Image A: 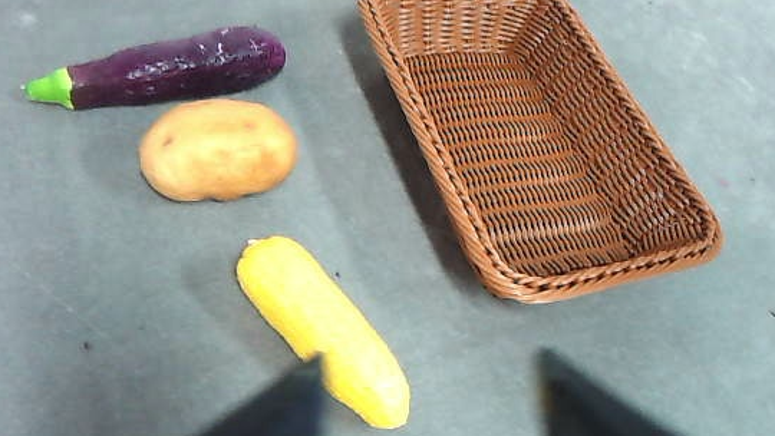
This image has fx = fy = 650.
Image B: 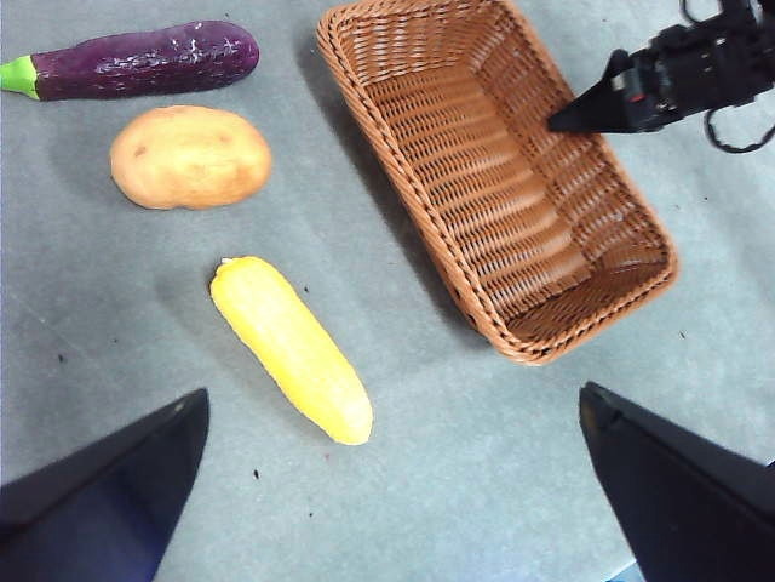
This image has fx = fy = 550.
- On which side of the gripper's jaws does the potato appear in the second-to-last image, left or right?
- Left.
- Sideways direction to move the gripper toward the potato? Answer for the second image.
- Left.
